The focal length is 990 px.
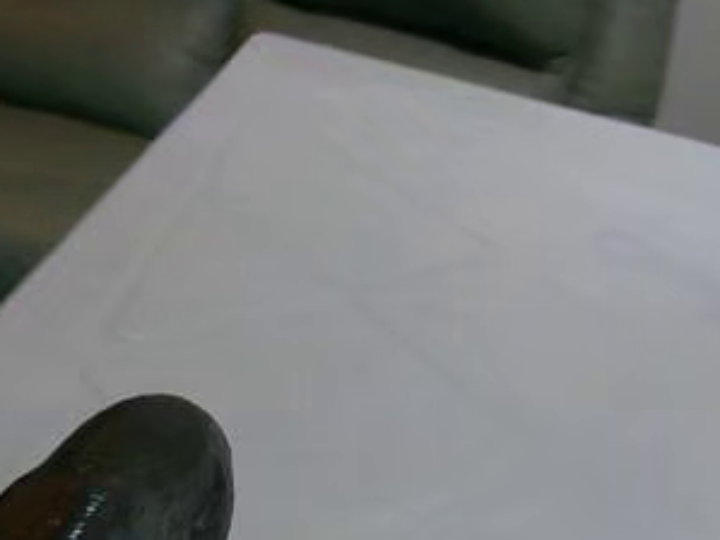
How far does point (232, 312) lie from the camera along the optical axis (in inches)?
13.38

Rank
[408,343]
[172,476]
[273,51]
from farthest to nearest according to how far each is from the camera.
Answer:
1. [273,51]
2. [408,343]
3. [172,476]

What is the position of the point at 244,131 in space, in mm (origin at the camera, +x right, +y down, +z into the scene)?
(-62, -74, 553)

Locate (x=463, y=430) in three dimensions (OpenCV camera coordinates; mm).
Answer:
(32, 50, 298)

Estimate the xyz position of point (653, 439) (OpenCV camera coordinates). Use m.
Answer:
(0.099, 0.057, 0.317)

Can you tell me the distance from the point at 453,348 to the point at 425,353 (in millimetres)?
13

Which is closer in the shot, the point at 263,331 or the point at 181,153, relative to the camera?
the point at 263,331

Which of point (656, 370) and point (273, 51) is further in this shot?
point (273, 51)

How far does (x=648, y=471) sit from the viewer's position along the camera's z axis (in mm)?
297

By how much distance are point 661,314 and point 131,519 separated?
38.8 centimetres

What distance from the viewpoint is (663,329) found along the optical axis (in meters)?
0.416

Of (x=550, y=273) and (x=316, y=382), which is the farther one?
(x=550, y=273)

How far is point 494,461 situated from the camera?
28.4 centimetres

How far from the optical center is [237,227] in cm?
41.6

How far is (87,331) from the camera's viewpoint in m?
0.307

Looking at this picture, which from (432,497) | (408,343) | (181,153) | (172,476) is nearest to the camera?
(172,476)

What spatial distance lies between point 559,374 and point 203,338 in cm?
12.8

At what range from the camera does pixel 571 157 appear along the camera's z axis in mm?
688

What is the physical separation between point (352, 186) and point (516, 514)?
0.273 metres

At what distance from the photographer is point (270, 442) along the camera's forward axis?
268 mm

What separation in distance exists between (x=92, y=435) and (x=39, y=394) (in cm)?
19.1

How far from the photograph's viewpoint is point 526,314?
15.59 inches

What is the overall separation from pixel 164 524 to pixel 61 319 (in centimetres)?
24.0
